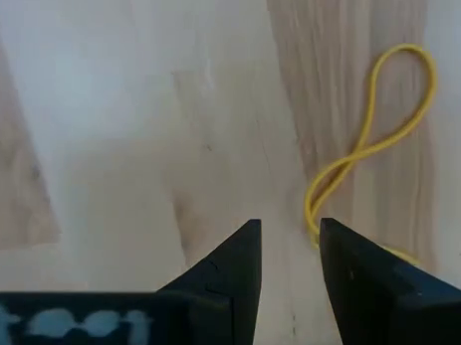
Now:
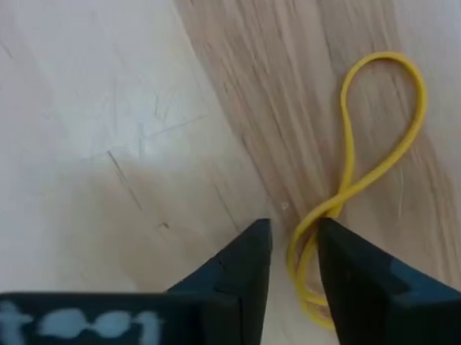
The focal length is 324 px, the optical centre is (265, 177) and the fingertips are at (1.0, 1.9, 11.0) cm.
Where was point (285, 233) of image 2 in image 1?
[305, 178]
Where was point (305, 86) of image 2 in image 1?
[346, 57]
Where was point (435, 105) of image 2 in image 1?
[437, 97]
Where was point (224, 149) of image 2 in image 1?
[272, 93]
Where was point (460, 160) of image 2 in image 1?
[444, 145]
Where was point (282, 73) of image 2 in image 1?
[331, 42]
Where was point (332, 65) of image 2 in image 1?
[370, 44]
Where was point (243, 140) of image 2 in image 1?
[288, 89]
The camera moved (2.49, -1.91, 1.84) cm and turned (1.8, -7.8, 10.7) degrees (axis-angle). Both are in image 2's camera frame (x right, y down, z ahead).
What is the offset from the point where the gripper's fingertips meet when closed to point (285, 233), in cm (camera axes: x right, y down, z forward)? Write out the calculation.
In image 1: (305, 178)
Lens distortion: small
Corrected for the turn = (305, 178) rotated by (-1.8, 7.8, -10.7) degrees = (351, 176)
Disparity in x = 351 - 285 = 66 px
Pixels from centre = 351 - 265 = 86 px
Depth = (focal length · move right - pixels from centre · move ahead) / disparity = (324 · 2.49 - 86 · 1.84) / 66 = (806.76 - 158.24) / 66 = 648.52 / 66 = 9.8 cm
Right of the camera = (x - centre x) · depth / focal length = (285 - 265) · 9.8 / 324 = 0.6 cm
Down from the camera = (y - centre y) · depth / focal length = (233 - 177) · 9.8 / 324 = 1.7 cm
Offset = (right, down, depth) - fingertips = (0.6, 1.7, 9.8) - (1.0, 1.9, 11.0) = (-0.4, -0.2, -1.2) cm
Would closing now pinch that exact spot? yes
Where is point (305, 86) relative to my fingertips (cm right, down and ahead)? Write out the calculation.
In image 1: (346, 57)
Lens distortion: small
Corrected for the turn = (346, 57) rotated by (-1.8, 7.8, -10.7) degrees = (369, 47)
Disparity in x = 369 - 305 = 64 px
Pixels from centre = 369 - 265 = 104 px
Depth = (focal length · move right - pixels from centre · move ahead) / disparity = (324 · 2.49 - 104 · 1.84) / 64 = (806.76 - 191.36) / 64 = 615.4 / 64 = 9.6 cm
Right of the camera = (x - centre x) · depth / focal length = (305 - 265) · 9.6 / 324 = 1.2 cm
Down from the camera = (y - centre y) · depth / focal length = (86 - 177) · 9.6 / 324 = -2.7 cm
Offset = (right, down, depth) - fingertips = (1.2, -2.7, 9.6) - (1.0, 1.9, 11.0) = (0.2, -4.6, -1.4) cm
Would closing now pinch that exact spot? no
